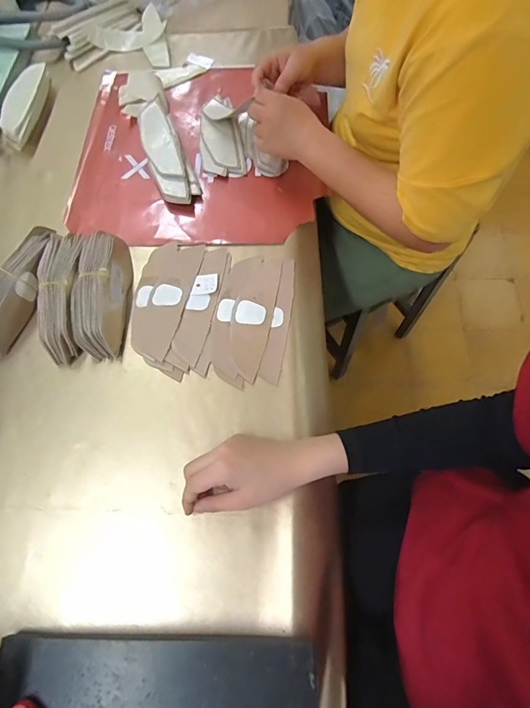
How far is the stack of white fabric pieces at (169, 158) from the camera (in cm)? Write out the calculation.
Edges: (143, 106), (187, 205)
Actual span ≈ 17.4 cm
Span in the image = √((187 − 143)² + (205 − 106)²) = 108 px
Focal length ≈ 380 px
Distance from the camera = focal length × actual span / span in the image = 380 × 17.4 / 108 = 61.2 cm
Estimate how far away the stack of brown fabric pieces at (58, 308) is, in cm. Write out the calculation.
Edges: (60, 236), (58, 365)
Actual span ≈ 17.1 cm
Span in the image = √((60 − 58)² + (365 − 236)²) = 129 px
Distance from the camera = focal length × actual span / span in the image = 380 × 17.1 / 129 = 50.4 cm
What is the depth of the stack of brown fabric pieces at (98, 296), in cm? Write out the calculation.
Edges: (111, 235), (92, 356)
Actual span ≈ 16.3 cm
Span in the image = √((111 − 92)² + (356 − 235)²) = 122 px
Distance from the camera = focal length × actual span / span in the image = 380 × 16.3 / 122 = 50.8 cm
